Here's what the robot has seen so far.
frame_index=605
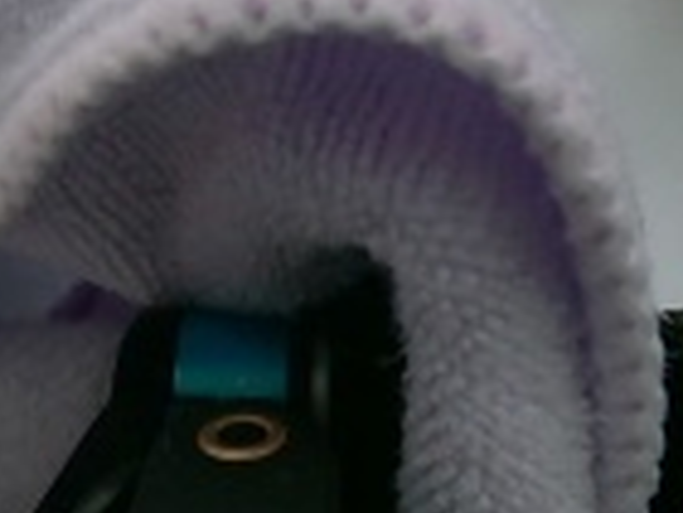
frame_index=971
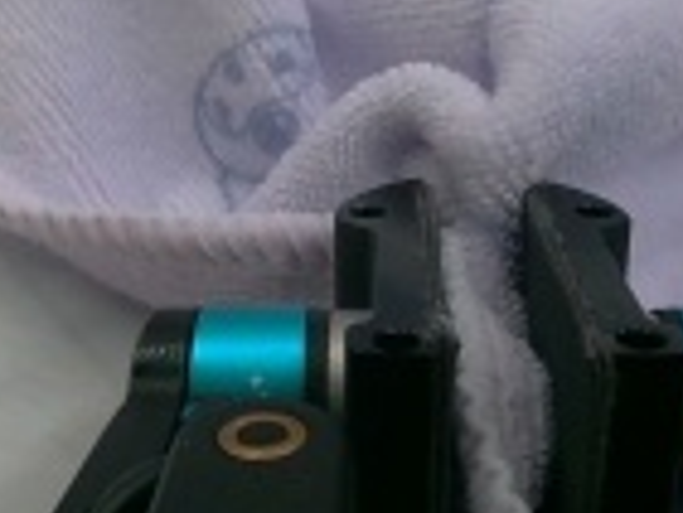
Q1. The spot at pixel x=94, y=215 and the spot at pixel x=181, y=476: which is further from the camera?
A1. spot at pixel x=94, y=215

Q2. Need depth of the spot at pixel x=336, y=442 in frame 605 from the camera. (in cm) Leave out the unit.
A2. 8.2

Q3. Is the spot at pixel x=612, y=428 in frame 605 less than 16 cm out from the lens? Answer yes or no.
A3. Yes

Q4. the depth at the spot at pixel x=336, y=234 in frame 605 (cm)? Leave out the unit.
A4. 7.9

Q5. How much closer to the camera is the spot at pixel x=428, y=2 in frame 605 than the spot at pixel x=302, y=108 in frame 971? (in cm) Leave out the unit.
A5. 5.2

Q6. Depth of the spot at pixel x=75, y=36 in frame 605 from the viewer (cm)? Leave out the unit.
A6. 7.8

